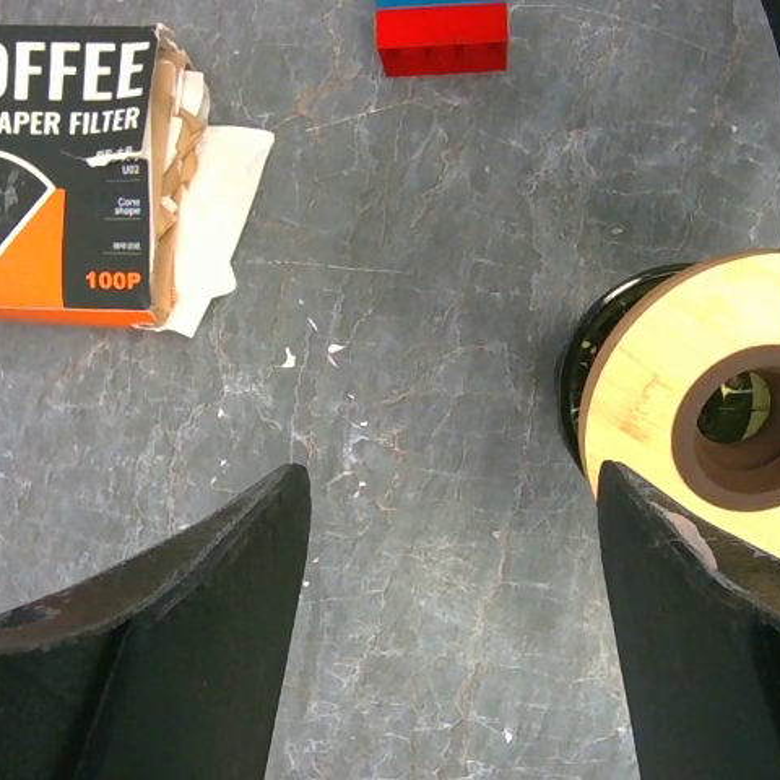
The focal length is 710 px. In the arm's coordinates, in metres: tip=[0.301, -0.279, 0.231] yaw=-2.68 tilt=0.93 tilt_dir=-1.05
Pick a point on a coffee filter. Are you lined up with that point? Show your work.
Coffee filter: at (223, 205)
Going straight down, the gripper lands at: (487, 446)
Gap right in the picture ≈ -0.137 m
Gap up in the picture ≈ 0.127 m
Picture right, in the arm's axes = (cos(yaw), sin(yaw)) = (cos(-2.68), sin(-2.68)) = (-0.895, -0.445)
Picture up, in the arm's axes = (-sin(yaw), cos(yaw)) = (0.445, -0.895)
Move = gap right × picture right + gap up × picture up = -0.137 × (-0.895, -0.445) + 0.127 × (0.445, -0.895) = (0.179, -0.053) m
New position = tip + move = (0.301, -0.279) + (0.179, -0.053) = (0.480, -0.332) m
Length of the move = √(0.179² + (-0.053)²) = 0.187 m
Lined up (within 0.02 m)? 0.187 ≥ 0.02, so no
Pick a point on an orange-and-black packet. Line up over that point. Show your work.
Orange-and-black packet: at (20, 171)
Going straight down, the gripper lands at: (487, 446)
Gap right in the picture ≈ -0.211 m
Gap up in the picture ≈ 0.130 m
Picture right, in the arm's axes = (cos(yaw), sin(yaw)) = (cos(-2.68), sin(-2.68)) = (-0.895, -0.445)
Picture up, in the arm's axes = (-sin(yaw), cos(yaw)) = (0.445, -0.895)
Move = gap right × picture right + gap up × picture up = -0.211 × (-0.895, -0.445) + 0.130 × (0.445, -0.895) = (0.247, -0.022) m
New position = tip + move = (0.301, -0.279) + (0.247, -0.022) = (0.548, -0.301) m
Length of the move = √(0.247² + (-0.022)²) = 0.248 m
Lined up before moving (within 0.02 m)? 0.248 ≥ 0.02, so no
